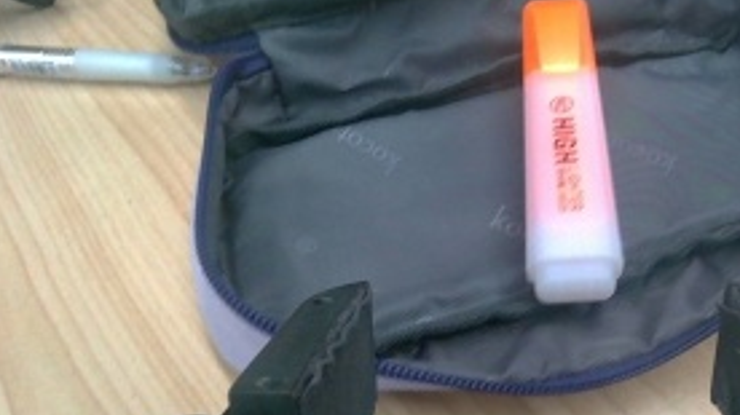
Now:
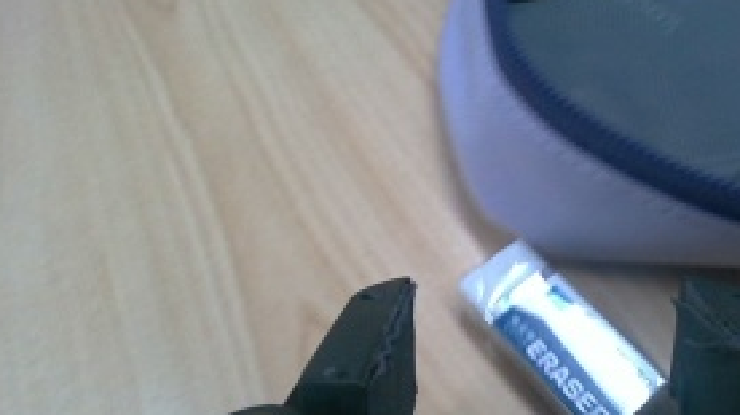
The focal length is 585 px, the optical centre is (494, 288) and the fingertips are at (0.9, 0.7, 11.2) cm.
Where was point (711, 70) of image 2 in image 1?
[417, 207]
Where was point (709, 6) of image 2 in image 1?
[422, 144]
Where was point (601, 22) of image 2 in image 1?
[334, 166]
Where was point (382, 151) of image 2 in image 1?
[149, 296]
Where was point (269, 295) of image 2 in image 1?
out of view
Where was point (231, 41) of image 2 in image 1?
[7, 189]
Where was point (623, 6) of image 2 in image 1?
[352, 149]
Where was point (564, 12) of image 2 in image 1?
[302, 158]
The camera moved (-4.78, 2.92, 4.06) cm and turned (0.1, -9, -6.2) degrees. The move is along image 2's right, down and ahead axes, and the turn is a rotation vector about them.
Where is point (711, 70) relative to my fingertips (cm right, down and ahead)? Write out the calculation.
In image 1: (417, 207)
Lens distortion: small
Without the rotation = (417, 207) rotated by (-0.1, 9, 6.2) degrees = (518, 206)
Shift in x = 518 - 711 = -193 px
Pixels from centre = 518 - 494 = 24 px
Depth = (focal length × move right - pixels from centre × move ahead) / shift = (585 × (-4.78) - 24 × 4.06) / (-193) = (-2796.3 - 97.44) / (-193) = -2893.74 / (-193) = 15.0 cm
Right of the camera = (x - centre x) × depth / focal length = (711 - 494) × 15.0 / 585 = 5.6 cm
Down from the camera = (y - centre y) × depth / focal length = (70 - 288) × 15.0 / 585 = -5.6 cm
Offset = (right, down, depth) - fingertips = (5.6, -5.6, 15.0) - (0.9, 0.7, 11.2) = (4.7, -6.3, 3.8) cm
Between the fingers? no
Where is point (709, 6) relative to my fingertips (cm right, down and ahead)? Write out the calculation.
In image 1: (422, 144)
Lens distortion: small
Without the rotation = (422, 144) rotated by (-0.1, 9, 6.2) degrees = (530, 144)
Shift in x = 530 - 709 = -179 px
Pixels from centre = 530 - 494 = 36 px
Depth = (focal length × move right - pixels from centre × move ahead) / shift = (585 × (-4.78) - 36 × 4.06) / (-179) = (-2796.3 - 146.16) / (-179) = -2942.46 / (-179) = 16.4 cm
Right of the camera = (x - centre x) × depth / focal length = (709 - 494) × 16.4 / 585 = 6.0 cm
Down from the camera = (y - centre y) × depth / focal length = (6 - 288) × 16.4 / 585 = -7.9 cm
Offset = (right, down, depth) - fingertips = (6.0, -7.9, 16.4) - (0.9, 0.7, 11.2) = (5.1, -8.6, 5.2) cm
Between the fingers? no
